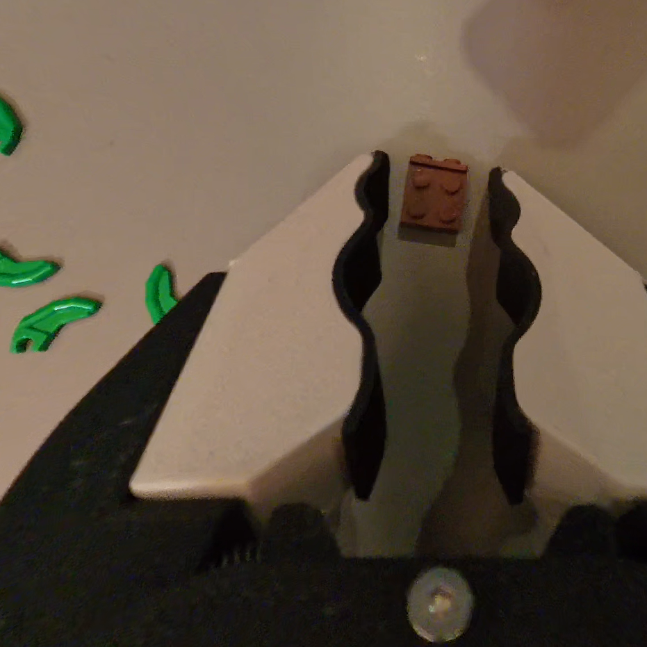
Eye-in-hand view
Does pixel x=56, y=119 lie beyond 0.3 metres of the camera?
no
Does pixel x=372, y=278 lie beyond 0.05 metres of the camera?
yes
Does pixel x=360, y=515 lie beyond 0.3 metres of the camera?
no
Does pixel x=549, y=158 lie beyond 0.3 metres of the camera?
no
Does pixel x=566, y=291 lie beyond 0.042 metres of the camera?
yes
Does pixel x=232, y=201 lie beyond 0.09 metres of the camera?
yes
